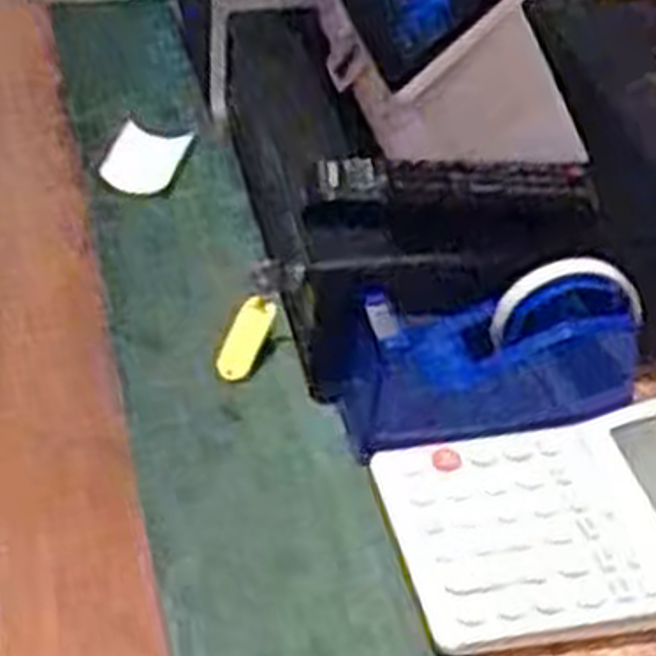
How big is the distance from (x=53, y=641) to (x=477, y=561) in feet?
0.710

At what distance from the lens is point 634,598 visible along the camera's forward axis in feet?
2.319

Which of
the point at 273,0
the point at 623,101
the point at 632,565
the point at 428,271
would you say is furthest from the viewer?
the point at 273,0

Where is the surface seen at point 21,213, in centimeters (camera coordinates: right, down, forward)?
(-22.6, -8.4, 102.8)

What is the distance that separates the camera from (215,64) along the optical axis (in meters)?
1.034

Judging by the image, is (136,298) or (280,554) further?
(136,298)

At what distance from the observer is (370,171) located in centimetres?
79.8

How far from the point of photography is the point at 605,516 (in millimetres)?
736

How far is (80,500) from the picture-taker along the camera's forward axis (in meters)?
0.762

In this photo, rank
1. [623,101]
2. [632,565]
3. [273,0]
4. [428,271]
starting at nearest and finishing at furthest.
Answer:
[632,565] < [428,271] < [623,101] < [273,0]

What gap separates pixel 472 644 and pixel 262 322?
9.81 inches

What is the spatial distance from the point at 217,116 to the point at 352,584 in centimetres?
44.0

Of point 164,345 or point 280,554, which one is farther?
point 164,345

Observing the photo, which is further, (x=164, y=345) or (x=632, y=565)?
(x=164, y=345)

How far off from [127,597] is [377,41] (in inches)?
14.38

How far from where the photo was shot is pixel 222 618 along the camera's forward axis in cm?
71.6

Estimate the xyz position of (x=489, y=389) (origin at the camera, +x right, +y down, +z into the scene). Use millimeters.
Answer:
(88, 34, 782)

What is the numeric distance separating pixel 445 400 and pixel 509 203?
0.117 metres

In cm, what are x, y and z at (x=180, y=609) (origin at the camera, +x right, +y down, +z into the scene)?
(-7.6, 14.5, 72.2)

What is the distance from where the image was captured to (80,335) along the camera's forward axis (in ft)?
2.882

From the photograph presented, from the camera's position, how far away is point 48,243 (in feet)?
3.220

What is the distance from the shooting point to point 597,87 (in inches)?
34.81

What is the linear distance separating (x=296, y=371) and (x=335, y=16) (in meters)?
0.283
